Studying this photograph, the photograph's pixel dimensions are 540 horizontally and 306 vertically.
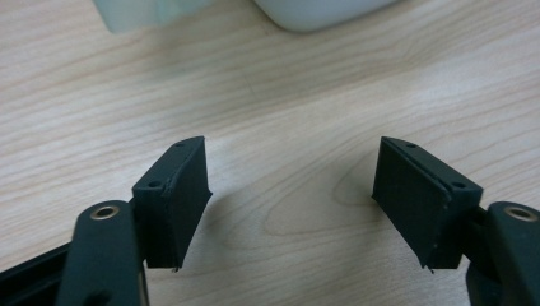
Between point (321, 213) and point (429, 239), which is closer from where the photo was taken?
point (429, 239)

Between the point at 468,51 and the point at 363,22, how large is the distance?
0.057 m

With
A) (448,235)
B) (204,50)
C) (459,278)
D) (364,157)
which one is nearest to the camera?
(448,235)

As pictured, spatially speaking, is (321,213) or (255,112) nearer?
(321,213)

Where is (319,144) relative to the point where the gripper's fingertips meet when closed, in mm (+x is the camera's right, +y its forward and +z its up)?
(12, 9, 11)

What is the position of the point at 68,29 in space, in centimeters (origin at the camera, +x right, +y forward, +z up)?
(-12.6, 17.1, 7.7)

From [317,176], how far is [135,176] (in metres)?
0.078

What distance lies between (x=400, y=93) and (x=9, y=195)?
0.182m

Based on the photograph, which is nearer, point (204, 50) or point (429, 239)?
point (429, 239)

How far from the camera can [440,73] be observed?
5.43 inches

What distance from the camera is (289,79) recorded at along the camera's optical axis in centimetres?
14.1

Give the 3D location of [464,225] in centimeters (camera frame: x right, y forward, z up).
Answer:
(4.7, 6.7, -1.7)

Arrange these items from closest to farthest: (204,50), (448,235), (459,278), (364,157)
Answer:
(448,235)
(459,278)
(364,157)
(204,50)

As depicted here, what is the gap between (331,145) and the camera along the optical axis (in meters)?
0.122

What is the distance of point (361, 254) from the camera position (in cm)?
10.0

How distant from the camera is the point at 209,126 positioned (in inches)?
5.13

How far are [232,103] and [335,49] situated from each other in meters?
0.065

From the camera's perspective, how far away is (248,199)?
11.2 centimetres

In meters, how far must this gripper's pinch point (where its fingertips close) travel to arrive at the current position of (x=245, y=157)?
0.023

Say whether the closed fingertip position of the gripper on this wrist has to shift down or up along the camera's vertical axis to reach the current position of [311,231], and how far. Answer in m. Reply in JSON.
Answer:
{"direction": "down", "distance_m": 0.022}

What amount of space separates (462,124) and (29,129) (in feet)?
0.674

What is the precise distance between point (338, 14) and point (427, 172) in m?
0.118

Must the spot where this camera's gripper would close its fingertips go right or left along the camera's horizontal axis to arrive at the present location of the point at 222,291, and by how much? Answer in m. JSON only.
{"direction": "left", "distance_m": 0.026}

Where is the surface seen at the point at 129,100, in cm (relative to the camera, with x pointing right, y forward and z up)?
(-7.2, 14.1, 2.7)

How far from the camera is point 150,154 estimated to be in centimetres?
12.5

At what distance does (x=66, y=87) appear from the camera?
14.7 centimetres

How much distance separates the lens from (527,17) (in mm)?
153
